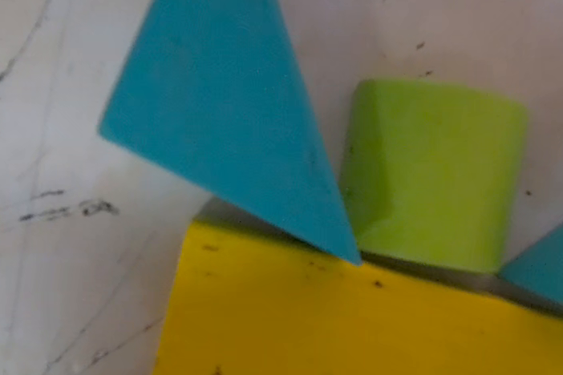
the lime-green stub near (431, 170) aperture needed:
3.2 centimetres
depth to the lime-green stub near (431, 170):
9.5 centimetres
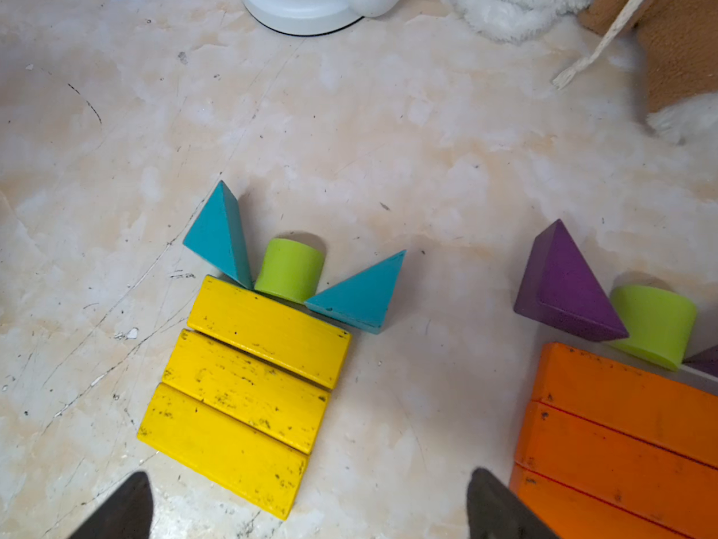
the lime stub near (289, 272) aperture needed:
3.3 centimetres
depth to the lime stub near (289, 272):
21.6 centimetres
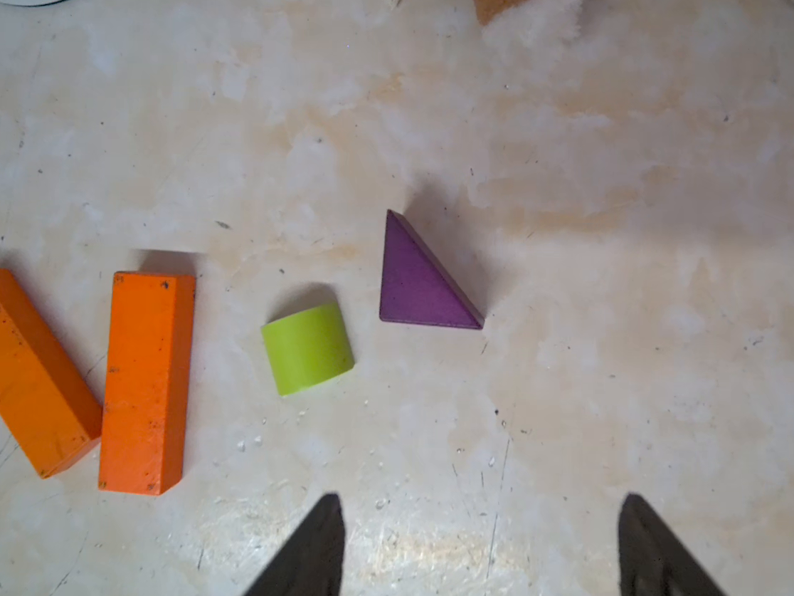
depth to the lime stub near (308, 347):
20.9 centimetres
